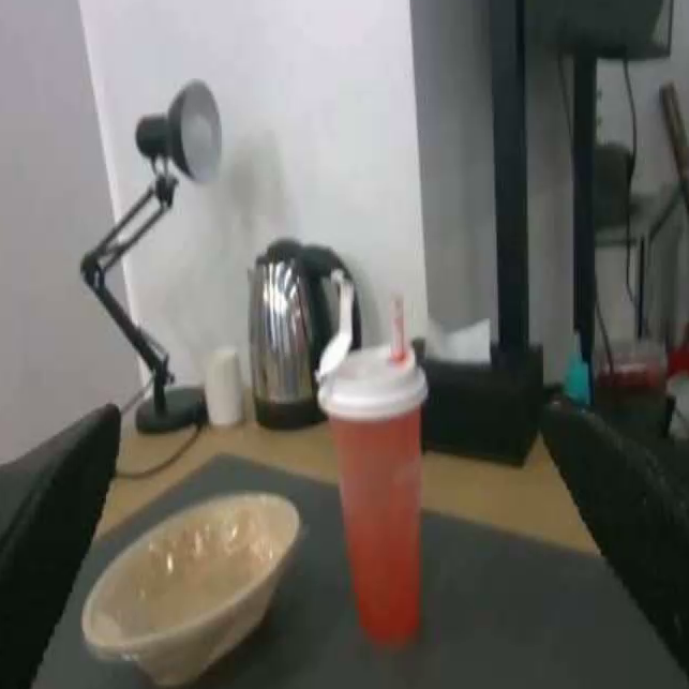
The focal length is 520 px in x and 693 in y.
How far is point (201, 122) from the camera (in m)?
0.845
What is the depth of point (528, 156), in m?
1.033
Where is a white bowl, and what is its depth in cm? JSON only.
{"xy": [191, 587], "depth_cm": 53.1}
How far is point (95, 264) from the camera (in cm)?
102.2
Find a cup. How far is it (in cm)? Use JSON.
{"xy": [373, 394], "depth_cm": 40.1}
